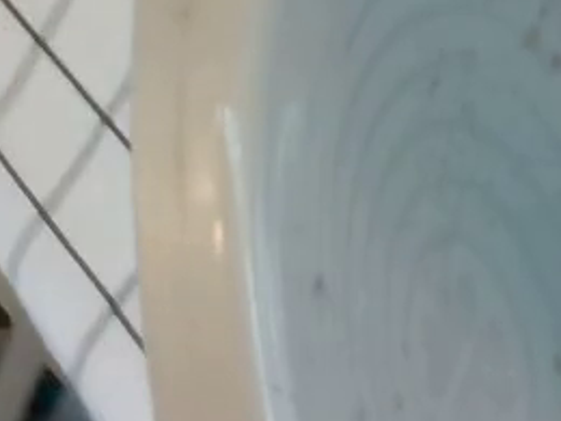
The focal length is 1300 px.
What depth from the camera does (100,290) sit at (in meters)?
0.411

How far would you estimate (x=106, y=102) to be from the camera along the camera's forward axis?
0.420 meters

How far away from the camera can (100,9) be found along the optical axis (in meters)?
0.427

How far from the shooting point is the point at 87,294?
1.362 feet

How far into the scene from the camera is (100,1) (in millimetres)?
427
